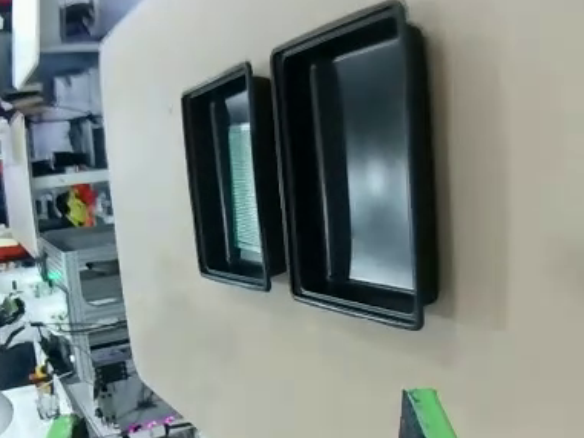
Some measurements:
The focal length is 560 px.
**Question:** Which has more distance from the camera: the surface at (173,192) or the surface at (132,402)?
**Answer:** the surface at (132,402)

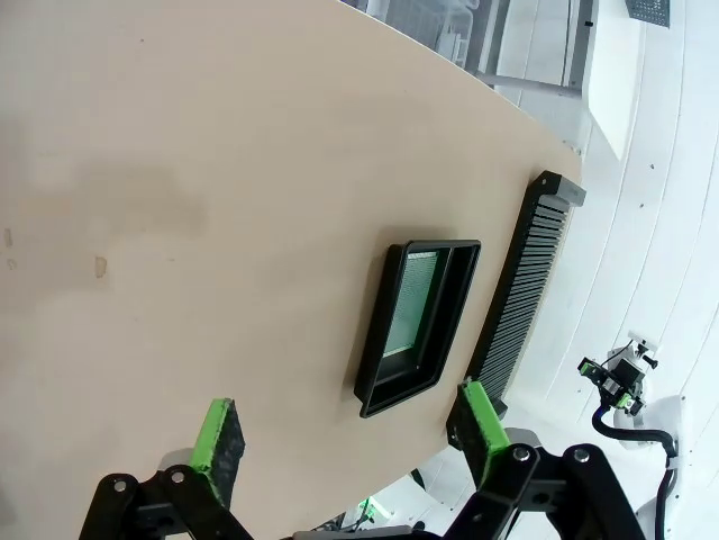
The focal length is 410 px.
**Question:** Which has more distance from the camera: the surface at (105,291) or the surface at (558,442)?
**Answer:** the surface at (558,442)

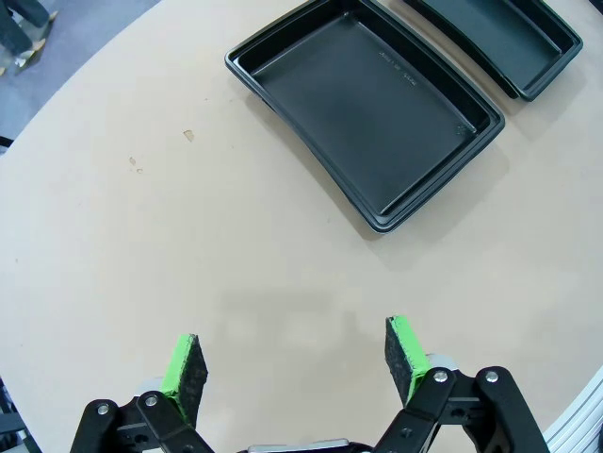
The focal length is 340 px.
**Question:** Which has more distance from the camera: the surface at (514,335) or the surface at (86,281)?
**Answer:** the surface at (86,281)

